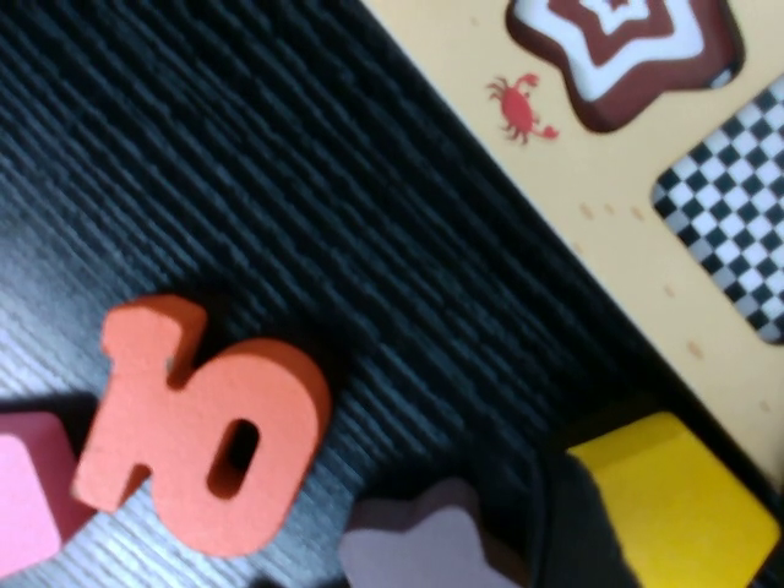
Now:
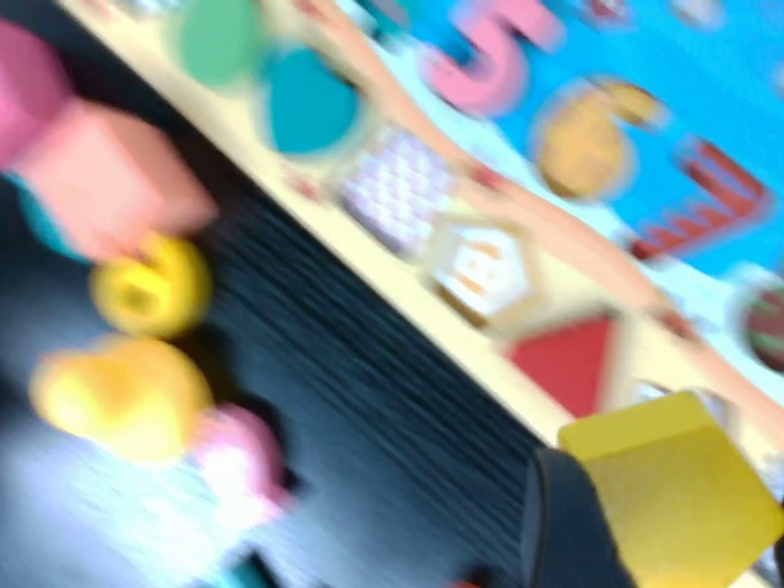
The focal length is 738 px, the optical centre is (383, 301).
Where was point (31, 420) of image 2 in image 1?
out of view
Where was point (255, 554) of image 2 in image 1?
out of view
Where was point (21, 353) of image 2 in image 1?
out of view
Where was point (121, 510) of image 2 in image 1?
out of view
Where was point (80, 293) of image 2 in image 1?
out of view
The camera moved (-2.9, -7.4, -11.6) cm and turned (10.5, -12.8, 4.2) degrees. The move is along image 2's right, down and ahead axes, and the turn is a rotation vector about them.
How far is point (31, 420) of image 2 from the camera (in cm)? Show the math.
Same point in image 1: out of view, so can't triangulate
Depth ~ 29.3 cm
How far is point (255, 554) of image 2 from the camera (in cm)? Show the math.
Same point in image 1: out of view, so can't triangulate
Depth ~ 26.4 cm
